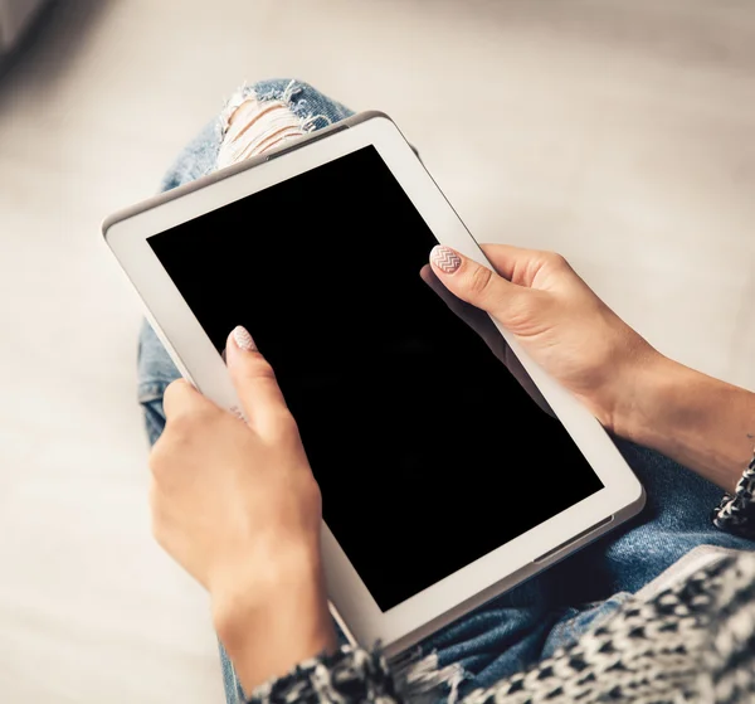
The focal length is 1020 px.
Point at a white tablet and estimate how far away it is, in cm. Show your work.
Location: (375, 374)
Edge pixels: (220, 174), (530, 574)
Span in the image = sqrt((530 - 220)^2 + (574 - 174)^2) = 506 px
Actual span: about 24.0 cm
Distance from the camera = focal length * actual span / span in the image = 1020 * 24.0 / 506 = 48.4 cm
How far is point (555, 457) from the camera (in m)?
0.493
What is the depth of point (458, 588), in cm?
46.4
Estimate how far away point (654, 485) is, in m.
0.530
